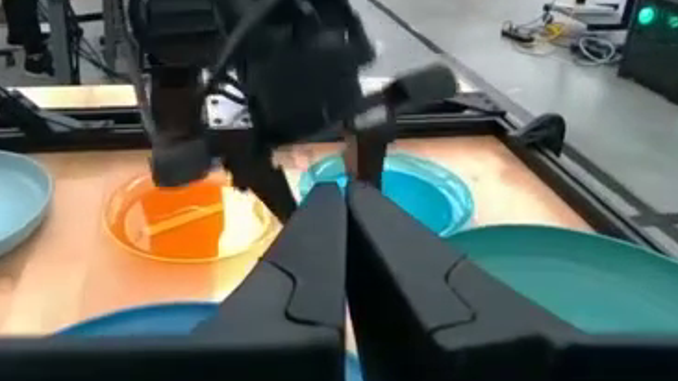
**As pictured, are the gripper fingers to the right or the left of the translucent orange plate at (197, 222)?**
right

**left or right: which way does the translucent orange plate at (197, 222) go to reach the green plate at (604, 283)?**
right

**As seen in the frame, should the translucent orange plate at (197, 222) be carried up or down to reach the green plate at (604, 283)?**
down

